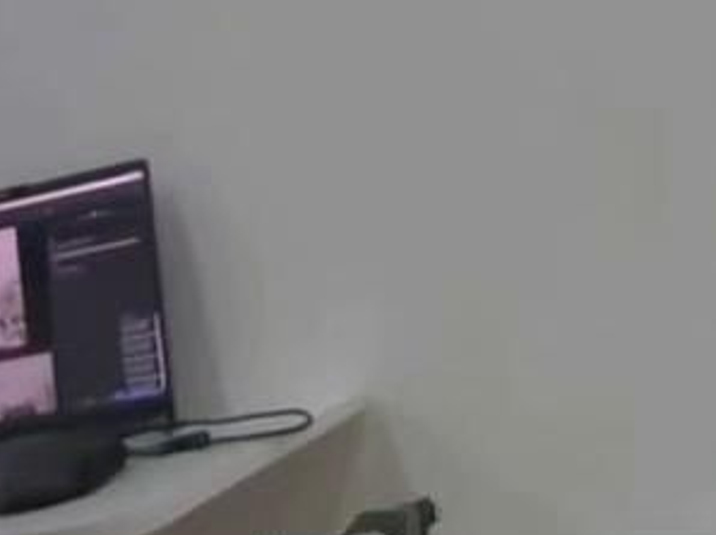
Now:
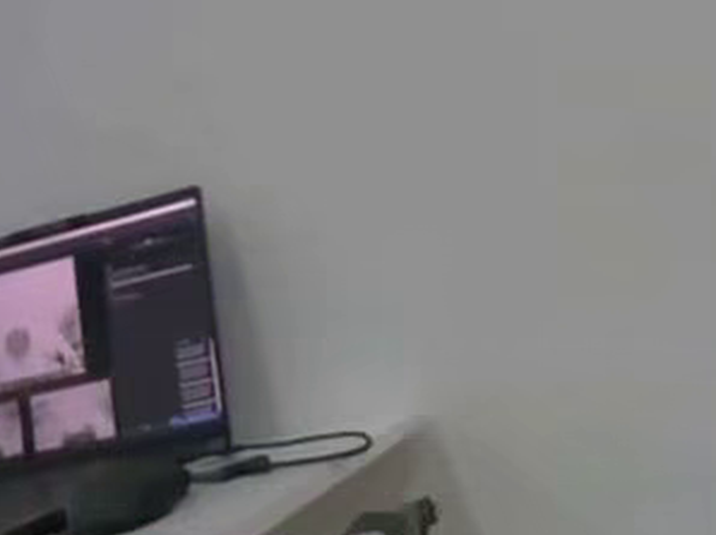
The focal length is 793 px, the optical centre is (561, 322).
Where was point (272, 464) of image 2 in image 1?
[213, 439]
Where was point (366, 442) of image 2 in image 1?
[307, 420]
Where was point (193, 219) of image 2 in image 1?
[139, 192]
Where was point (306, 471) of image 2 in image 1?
[246, 447]
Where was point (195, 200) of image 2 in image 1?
[142, 172]
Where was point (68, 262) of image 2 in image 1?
[9, 233]
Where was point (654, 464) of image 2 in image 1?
[596, 447]
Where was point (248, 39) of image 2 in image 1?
[200, 11]
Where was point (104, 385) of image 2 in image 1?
[45, 358]
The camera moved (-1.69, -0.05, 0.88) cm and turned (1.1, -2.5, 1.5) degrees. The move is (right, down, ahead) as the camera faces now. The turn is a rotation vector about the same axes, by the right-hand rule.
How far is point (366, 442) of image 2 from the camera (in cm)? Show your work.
Same point in image 1: (307, 420)
Lens distortion: small
With the camera's turn undone = (307, 420) rotated by (-1.1, 2.5, -1.5) degrees = (347, 440)
Parallax in x = 347 - 366 = -19 px
Pixels from centre = 347 - 561 = -214 px
Depth = (focal length * move right - pixels from centre * move ahead) / parallax = (793 * (-1.69) - (-214) * 0.88) / (-19) = (-1340.17 - (-188.32)) / (-19) = -1151.85 / (-19) = 60.6 cm
